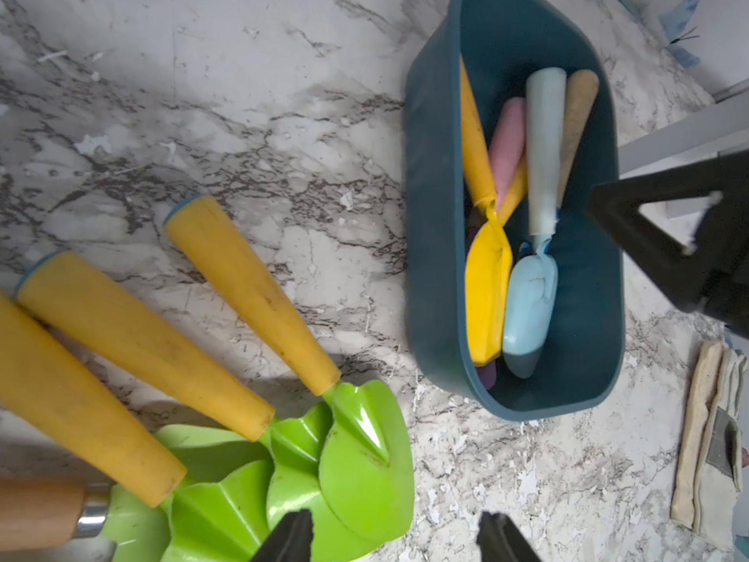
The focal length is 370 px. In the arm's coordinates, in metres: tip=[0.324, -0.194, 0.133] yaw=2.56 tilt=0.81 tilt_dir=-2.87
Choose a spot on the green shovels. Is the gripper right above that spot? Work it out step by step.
Green shovels: at (353, 465)
Where the gripper would land: (282, 459)
Error right in the image ≈ 0.037 m
Error up in the image ≈ -0.008 m
Image right, in the arm's axes = (cos(yaw), sin(yaw)) = (cos(2.56), sin(2.56)) = (-0.836, 0.549)
Image up, in the arm's axes = (-sin(yaw), cos(yaw)) = (-0.549, -0.836)
Move = error right × image right + error up × image up = 0.037 × (-0.836, 0.549) + (-0.008) × (-0.549, -0.836) = (-0.027, 0.027) m
Target = tip + move = (0.324, -0.194) + (-0.027, 0.027) = (0.297, -0.167) m
Length of the move = √((-0.027)² + 0.027²) = 0.038 m
Lined up (within 0.02 m)? 0.038 ≥ 0.02, so no
